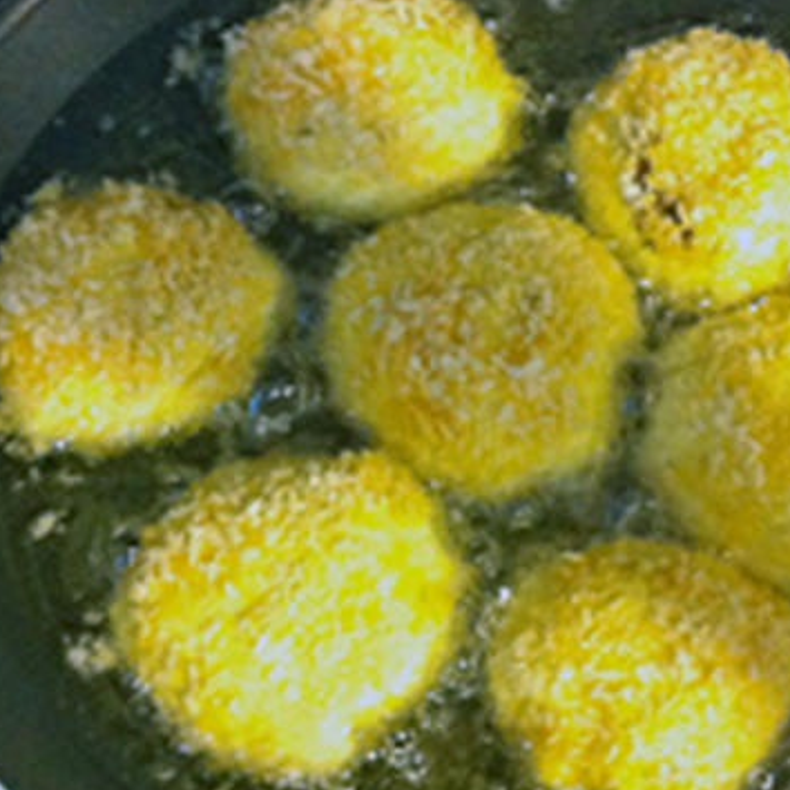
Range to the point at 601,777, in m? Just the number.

0.496

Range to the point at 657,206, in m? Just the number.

0.544

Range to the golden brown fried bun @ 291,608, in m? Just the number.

0.502

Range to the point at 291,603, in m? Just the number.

0.503

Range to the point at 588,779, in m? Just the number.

0.498

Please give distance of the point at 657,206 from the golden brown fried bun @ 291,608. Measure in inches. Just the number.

5.0

